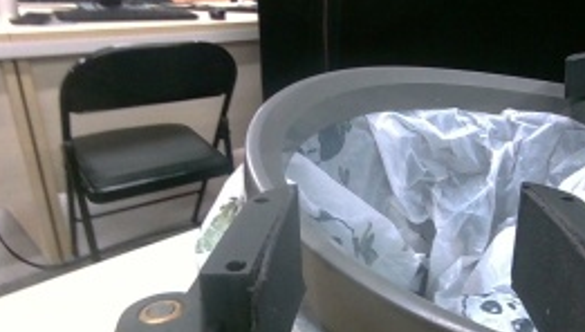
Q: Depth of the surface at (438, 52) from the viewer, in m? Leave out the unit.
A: 1.44
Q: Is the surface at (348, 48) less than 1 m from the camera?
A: no
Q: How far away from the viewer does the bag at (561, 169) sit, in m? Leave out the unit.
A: 0.26
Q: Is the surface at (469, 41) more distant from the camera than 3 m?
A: no
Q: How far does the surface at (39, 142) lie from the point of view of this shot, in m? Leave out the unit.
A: 1.54
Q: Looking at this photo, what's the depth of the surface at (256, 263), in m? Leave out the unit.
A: 0.08
